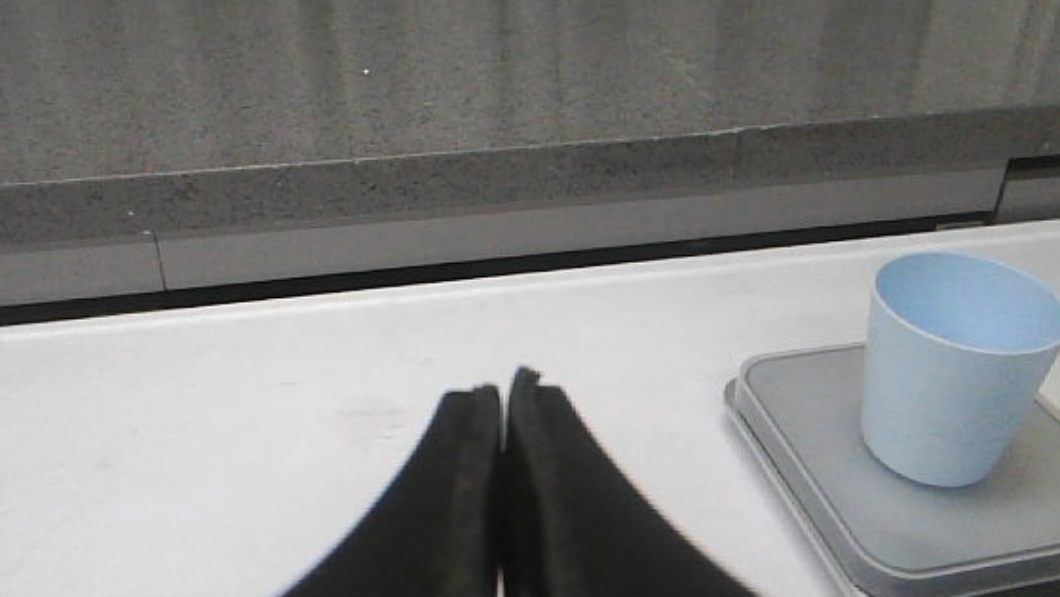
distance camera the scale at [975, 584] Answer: It's about 37.5 cm away.
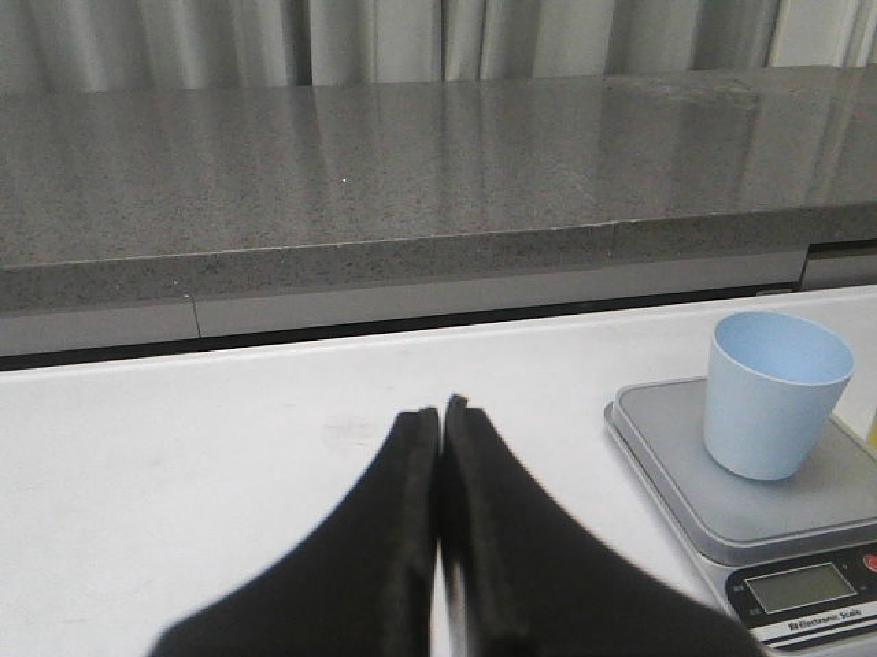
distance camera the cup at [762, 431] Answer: It's about 38.3 cm away.
